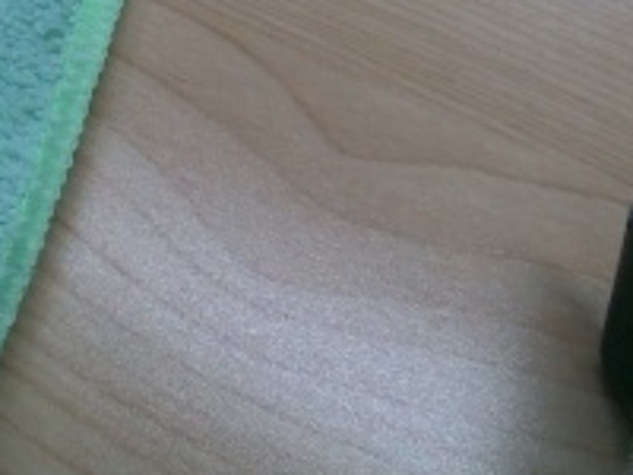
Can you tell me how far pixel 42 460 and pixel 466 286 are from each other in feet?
0.213

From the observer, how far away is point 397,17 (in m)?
0.125

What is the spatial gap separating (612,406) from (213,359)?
2.18 inches

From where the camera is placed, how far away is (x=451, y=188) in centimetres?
11.3

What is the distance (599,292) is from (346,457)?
45mm

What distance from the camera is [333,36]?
0.398 ft

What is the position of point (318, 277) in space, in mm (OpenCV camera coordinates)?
(0, 6, 104)

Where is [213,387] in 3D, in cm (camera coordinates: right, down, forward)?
(-1.5, 2.1, 9.6)

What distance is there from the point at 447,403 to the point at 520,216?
1.26 inches

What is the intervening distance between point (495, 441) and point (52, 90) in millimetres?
79

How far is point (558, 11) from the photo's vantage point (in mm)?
130

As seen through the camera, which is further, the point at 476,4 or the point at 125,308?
the point at 476,4

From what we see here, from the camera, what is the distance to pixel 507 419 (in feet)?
0.332

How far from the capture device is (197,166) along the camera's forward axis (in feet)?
0.355

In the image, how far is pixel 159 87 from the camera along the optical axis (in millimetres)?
113

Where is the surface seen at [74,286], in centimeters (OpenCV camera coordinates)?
(-3.6, 0.7, 9.8)

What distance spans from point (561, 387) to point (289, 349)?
0.038m

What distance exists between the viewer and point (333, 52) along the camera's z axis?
0.120 metres

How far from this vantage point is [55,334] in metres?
0.095

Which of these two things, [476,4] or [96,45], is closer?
[96,45]
